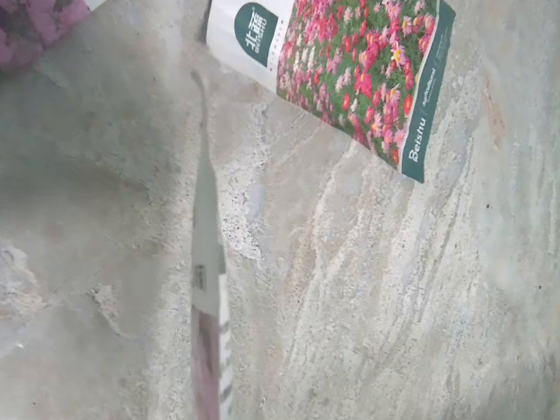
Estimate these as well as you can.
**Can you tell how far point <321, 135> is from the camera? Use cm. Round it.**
25 cm.

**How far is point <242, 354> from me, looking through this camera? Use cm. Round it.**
22 cm.

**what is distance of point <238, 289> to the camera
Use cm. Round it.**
22 cm.

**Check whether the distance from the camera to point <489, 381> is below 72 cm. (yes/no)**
Yes.

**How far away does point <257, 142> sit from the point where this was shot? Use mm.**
227 mm.

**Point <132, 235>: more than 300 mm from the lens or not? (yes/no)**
No.

